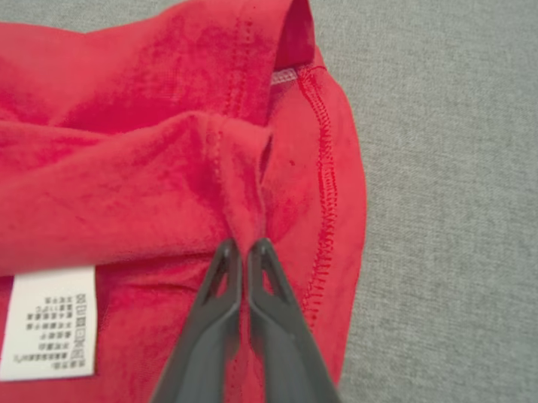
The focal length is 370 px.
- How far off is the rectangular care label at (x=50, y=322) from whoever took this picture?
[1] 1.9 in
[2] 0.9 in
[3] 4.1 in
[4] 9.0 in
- 3
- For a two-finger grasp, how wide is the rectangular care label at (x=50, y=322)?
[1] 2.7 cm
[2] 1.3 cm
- 1
